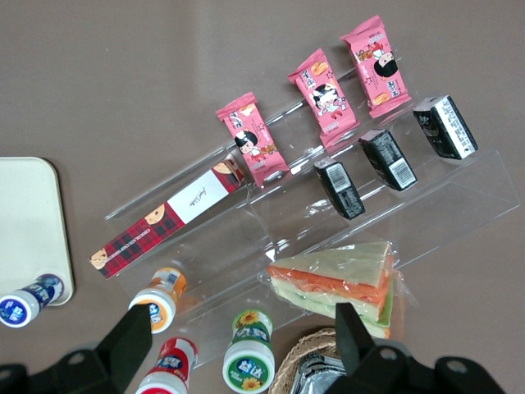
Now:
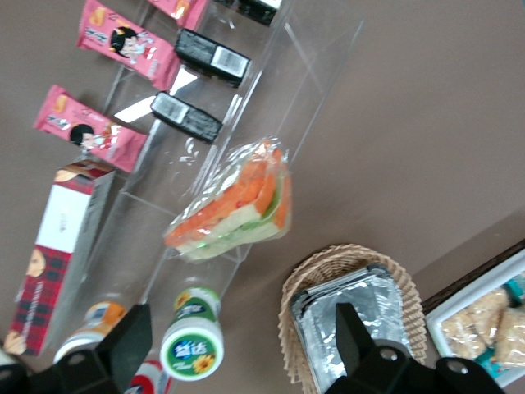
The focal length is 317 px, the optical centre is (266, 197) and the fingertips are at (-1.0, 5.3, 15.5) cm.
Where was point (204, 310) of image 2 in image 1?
[268, 341]
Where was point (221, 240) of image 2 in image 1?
[322, 304]
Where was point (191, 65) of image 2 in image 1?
[370, 153]
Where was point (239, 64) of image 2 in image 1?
[408, 179]
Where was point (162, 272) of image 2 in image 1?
[243, 284]
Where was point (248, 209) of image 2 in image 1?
[372, 309]
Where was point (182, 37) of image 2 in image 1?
[382, 136]
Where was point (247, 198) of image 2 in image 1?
[374, 300]
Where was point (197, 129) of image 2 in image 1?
[345, 203]
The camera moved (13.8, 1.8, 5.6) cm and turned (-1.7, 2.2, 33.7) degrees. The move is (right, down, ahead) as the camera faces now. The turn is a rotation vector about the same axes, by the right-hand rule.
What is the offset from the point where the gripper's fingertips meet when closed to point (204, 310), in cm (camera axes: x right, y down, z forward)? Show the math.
In image 1: (268, 341)
Lens distortion: small
Without the rotation = (268, 341) rotated by (1.7, -2.2, -33.7) degrees = (332, 308)
Disparity in x = 332 - 204 = 128 px
Pixels from centre = 332 - 266 = 66 px
Depth = (focal length * move right - pixels from centre * move ahead) / disparity = (317 * 13.8 - 66 * 5.6) / 128 = (4374.6 - 369.6) / 128 = 4005 / 128 = 31.3 cm
Right of the camera = (x - centre x) * depth / focal length = (204 - 266) * 31.3 / 317 = -6.1 cm
Down from the camera = (y - centre y) * depth / focal length = (310 - 197) * 31.3 / 317 = 11.2 cm
From the fingertips = (right, down, depth) - fingertips = (-6.1, 11.2, 31.3) - (-1.0, 5.3, 15.5) = (-5.1, 5.9, 15.8) cm
Between the fingers? no
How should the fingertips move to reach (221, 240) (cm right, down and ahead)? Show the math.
In image 1: (322, 304)
Lens distortion: small
Without the rotation = (322, 304) rotated by (1.7, -2.2, -33.7) degrees = (356, 249)
Disparity in x = 356 - 221 = 135 px
Pixels from centre = 356 - 266 = 90 px
Depth = (focal length * move right - pixels from centre * move ahead) / disparity = (317 * 13.8 - 90 * 5.6) / 135 = (4374.6 - 504) / 135 = 3870.6 / 135 = 28.7 cm
Right of the camera = (x - centre x) * depth / focal length = (221 - 266) * 28.7 / 317 = -4.1 cm
Down from the camera = (y - centre y) * depth / focal length = (240 - 197) * 28.7 / 317 = 3.9 cm
From the fingertips = (right, down, depth) - fingertips = (-4.1, 3.9, 28.7) - (-1.0, 5.3, 15.5) = (-3.1, -1.4, 13.2) cm
Between the fingers? no
